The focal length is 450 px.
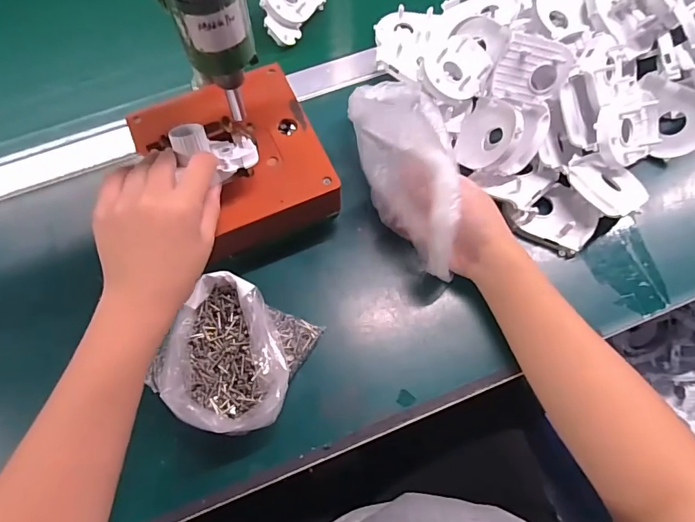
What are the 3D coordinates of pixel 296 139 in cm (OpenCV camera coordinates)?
(-4.5, -10.6, 38.9)

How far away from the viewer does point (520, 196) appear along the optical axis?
0.41m

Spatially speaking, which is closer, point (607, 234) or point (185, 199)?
point (185, 199)

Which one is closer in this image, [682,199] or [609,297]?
[609,297]

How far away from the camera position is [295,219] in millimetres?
430

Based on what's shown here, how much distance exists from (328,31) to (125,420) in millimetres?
927

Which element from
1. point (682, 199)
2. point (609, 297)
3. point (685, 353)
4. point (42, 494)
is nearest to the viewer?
point (42, 494)

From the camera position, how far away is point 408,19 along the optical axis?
0.52 metres

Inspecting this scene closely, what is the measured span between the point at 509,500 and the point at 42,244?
588 mm

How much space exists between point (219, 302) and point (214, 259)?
0.173 feet

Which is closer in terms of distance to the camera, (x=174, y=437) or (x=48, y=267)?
(x=174, y=437)

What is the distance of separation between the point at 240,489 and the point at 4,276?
1.016ft

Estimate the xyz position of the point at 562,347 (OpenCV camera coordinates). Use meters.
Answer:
(0.159, 0.064, 0.338)

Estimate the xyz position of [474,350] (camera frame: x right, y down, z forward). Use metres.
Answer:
(0.109, 0.077, 0.391)

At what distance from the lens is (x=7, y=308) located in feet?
1.34

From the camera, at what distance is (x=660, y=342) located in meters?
0.68

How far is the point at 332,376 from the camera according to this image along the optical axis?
385 millimetres

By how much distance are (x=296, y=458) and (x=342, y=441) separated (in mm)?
40

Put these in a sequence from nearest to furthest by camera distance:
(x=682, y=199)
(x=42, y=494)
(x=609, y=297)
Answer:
(x=42, y=494), (x=609, y=297), (x=682, y=199)

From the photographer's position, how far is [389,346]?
394mm

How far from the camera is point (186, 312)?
345 millimetres

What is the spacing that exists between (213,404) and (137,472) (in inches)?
3.35

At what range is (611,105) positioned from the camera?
1.382 ft
